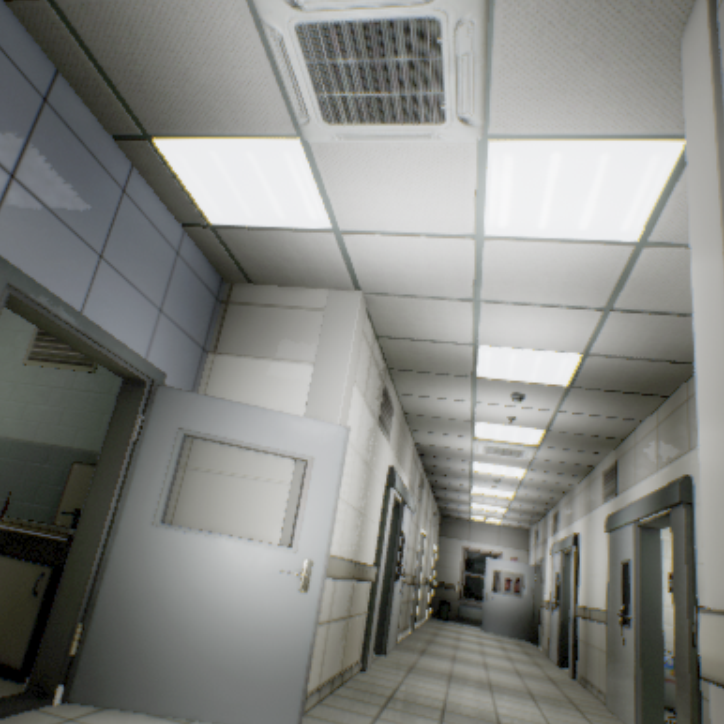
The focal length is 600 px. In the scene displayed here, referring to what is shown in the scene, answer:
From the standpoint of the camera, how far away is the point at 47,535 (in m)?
4.15

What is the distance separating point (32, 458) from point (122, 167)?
2.82 m

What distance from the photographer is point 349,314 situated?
5.13 meters

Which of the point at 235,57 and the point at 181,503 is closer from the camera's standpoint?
the point at 235,57

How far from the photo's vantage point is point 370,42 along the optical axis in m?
2.59

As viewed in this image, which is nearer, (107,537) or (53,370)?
(107,537)

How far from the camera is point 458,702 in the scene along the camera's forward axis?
639 cm

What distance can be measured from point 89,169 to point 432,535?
16.5m

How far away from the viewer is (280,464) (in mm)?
4802

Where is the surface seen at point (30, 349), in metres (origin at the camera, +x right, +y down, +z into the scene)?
(-3.14, -0.12, 5.48)

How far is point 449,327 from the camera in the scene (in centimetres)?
563

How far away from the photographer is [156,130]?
3.47 metres

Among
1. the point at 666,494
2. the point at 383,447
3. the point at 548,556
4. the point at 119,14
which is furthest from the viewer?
the point at 548,556

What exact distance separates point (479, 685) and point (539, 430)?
10.9 feet

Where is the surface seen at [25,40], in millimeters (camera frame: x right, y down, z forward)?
(-1706, -1626, 2851)

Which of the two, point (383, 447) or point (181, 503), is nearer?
point (181, 503)

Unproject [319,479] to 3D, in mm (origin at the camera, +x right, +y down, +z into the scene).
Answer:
(-327, 844, 4417)

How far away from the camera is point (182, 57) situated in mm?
2890

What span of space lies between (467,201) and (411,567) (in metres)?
10.2

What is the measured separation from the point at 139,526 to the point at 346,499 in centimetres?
203

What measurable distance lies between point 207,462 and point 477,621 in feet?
59.9

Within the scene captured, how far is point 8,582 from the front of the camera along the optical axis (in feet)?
13.5

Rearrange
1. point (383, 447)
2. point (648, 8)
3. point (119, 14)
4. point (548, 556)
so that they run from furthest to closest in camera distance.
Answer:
1. point (548, 556)
2. point (383, 447)
3. point (119, 14)
4. point (648, 8)
